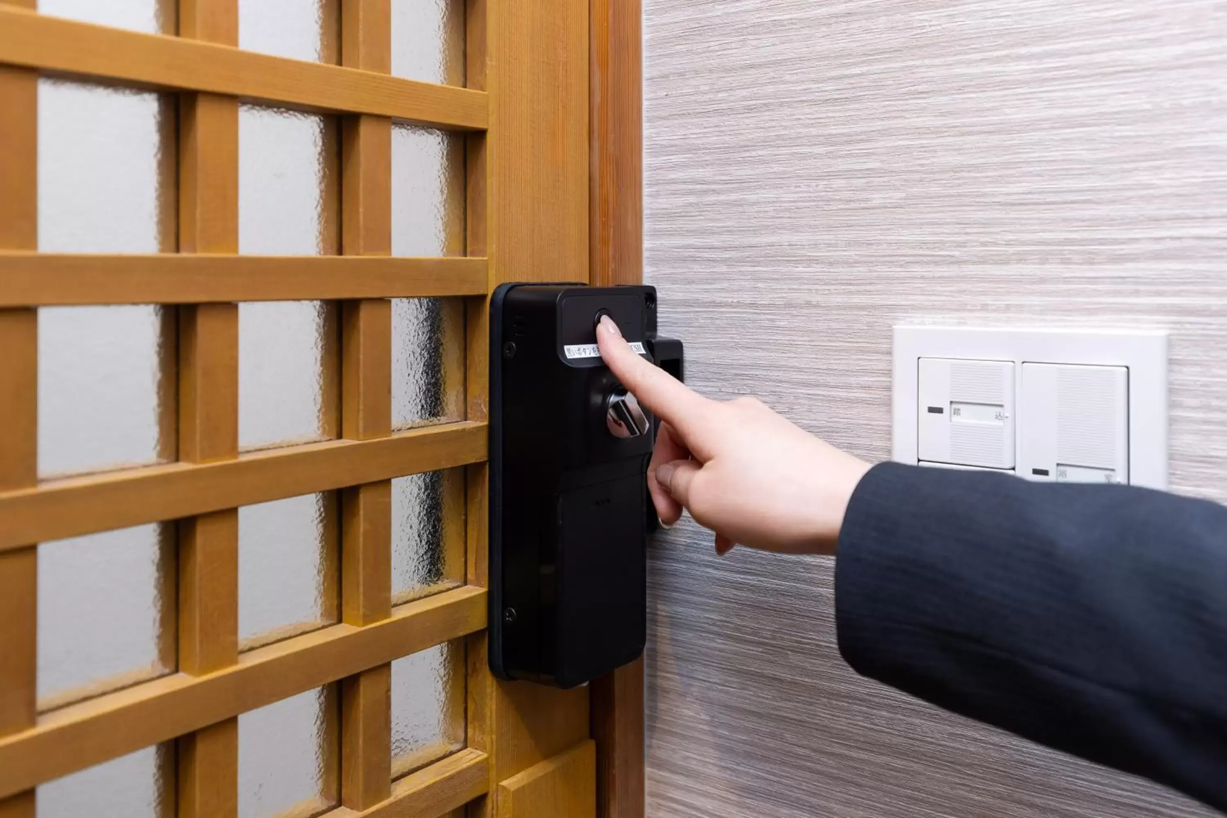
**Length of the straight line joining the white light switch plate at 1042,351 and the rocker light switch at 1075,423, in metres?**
That's roughly 0.034 m.

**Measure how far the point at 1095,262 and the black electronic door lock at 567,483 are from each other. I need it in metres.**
~0.248 m

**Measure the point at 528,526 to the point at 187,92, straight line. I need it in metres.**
Somewhere around 0.240 m.

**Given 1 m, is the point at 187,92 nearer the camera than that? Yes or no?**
Yes.

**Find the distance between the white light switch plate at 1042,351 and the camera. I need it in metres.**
Roughly 0.604 m.

